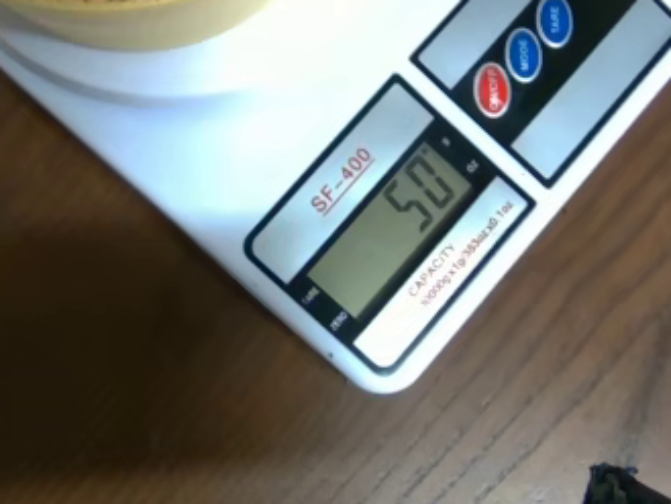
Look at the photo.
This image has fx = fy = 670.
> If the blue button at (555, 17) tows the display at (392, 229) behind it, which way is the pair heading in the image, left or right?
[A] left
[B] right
B
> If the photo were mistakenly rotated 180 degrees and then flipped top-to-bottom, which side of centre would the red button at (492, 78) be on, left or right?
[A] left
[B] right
A
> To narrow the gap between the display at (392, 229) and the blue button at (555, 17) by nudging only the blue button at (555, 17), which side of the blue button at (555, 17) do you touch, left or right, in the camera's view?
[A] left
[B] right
B
